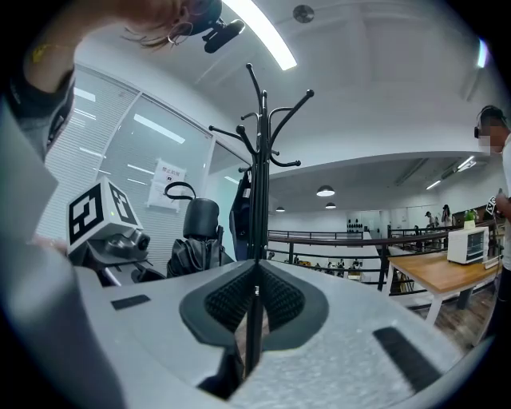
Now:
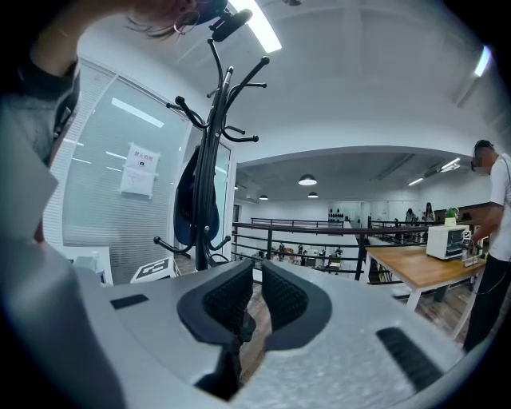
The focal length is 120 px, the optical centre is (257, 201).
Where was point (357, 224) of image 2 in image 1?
[376, 234]
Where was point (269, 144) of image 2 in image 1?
[287, 158]
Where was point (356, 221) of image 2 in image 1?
[375, 231]
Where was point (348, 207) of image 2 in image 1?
[367, 216]
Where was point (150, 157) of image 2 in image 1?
[177, 173]
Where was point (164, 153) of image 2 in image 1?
[190, 169]
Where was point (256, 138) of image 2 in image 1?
[298, 162]
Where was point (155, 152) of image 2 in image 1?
[182, 168]
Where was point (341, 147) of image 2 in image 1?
[358, 157]
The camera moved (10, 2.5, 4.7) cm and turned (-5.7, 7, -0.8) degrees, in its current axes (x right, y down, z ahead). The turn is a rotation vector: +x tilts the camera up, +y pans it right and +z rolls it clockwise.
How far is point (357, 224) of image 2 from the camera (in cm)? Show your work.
Match in image 1: (376, 234)
Lens distortion: too large to triangulate
Estimated depth ~ 468.6 cm
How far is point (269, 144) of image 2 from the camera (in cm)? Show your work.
Match in image 1: (287, 158)
Lens distortion: small
Corrected for the turn = (287, 158) rotated by (5.7, -7, 0.8) degrees = (273, 146)
Shift in x = 273 - 269 = 4 px, too small to triangulate
Estimated depth ~ 206.3 cm
